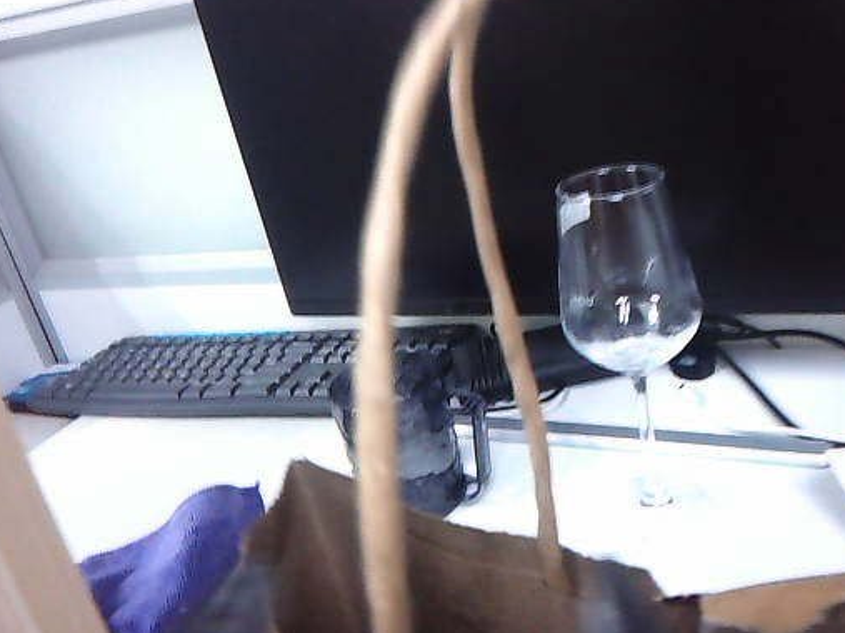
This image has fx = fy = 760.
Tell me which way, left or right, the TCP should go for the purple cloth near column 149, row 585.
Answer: Left
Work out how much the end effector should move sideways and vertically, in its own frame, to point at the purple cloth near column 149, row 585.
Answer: Left 20.9 centimeters; down 32.0 centimeters
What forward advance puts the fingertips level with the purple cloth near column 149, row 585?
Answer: Approx. 22.3 centimeters
